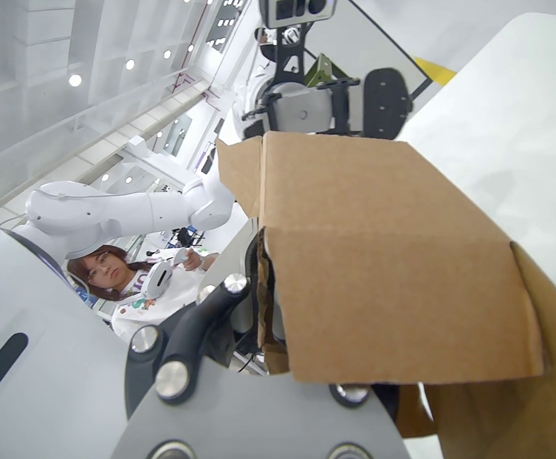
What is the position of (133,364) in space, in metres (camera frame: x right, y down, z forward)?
(-0.041, 0.039, 0.067)

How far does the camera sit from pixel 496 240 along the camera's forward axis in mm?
74

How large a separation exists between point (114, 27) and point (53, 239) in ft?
18.904

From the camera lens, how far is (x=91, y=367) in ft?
1.091

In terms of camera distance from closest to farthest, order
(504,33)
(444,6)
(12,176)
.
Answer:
(504,33), (444,6), (12,176)

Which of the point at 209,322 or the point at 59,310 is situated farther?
the point at 59,310

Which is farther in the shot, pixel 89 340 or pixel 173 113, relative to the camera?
pixel 173 113

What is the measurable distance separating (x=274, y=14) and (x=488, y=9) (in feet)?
6.046

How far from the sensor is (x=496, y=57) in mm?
336

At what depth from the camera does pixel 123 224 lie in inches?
18.15

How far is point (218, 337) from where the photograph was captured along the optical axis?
0.076 m

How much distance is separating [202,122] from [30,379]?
264.74 inches

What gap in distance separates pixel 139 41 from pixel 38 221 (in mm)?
6310

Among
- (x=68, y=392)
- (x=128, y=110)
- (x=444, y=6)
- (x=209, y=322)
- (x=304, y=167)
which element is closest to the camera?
(x=209, y=322)

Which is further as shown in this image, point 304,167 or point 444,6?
point 444,6

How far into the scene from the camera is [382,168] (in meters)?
0.105

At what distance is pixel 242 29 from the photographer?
5164 mm

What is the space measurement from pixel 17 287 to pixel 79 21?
5676 millimetres

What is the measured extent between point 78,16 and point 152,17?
156.4cm

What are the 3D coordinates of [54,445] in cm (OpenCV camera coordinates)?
(-28.6, 28.0, 27.4)

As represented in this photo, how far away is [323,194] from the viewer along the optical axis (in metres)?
0.088

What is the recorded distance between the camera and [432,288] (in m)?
0.068

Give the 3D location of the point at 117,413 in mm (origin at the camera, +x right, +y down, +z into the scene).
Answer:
(-241, 278, 345)
